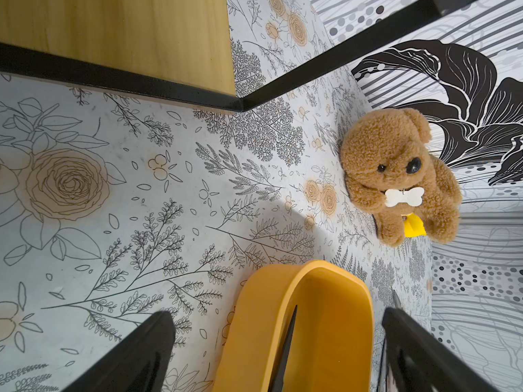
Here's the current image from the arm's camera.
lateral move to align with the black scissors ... 0.6 centimeters right
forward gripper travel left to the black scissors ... 6.3 centimeters
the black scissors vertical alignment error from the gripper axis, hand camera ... 16.0 centimeters down
